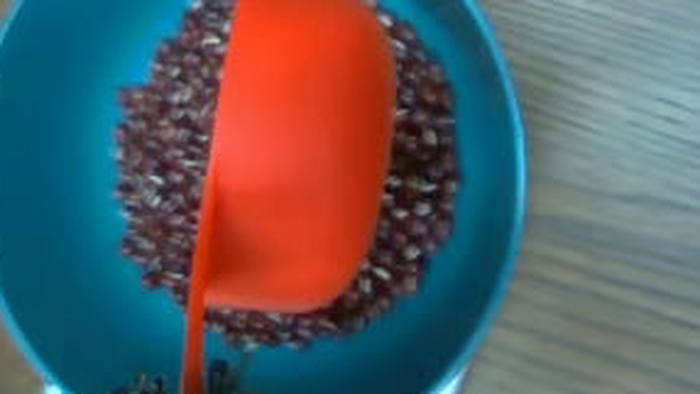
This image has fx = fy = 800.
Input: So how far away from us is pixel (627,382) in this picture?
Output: 0.297 m
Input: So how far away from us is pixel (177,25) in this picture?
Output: 0.275 m
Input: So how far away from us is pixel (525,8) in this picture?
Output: 0.298 m
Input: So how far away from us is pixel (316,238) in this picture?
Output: 0.128 m
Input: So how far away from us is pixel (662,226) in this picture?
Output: 0.292 m
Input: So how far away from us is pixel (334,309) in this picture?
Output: 0.269 m
